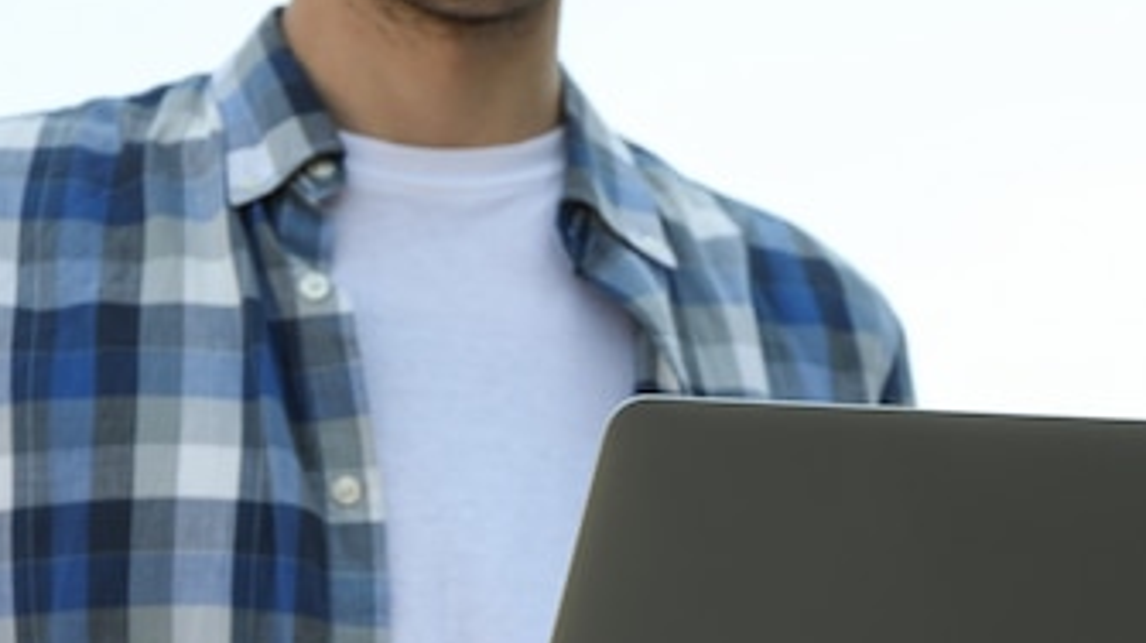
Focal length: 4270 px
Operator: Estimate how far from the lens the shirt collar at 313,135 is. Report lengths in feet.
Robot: 5.6 ft
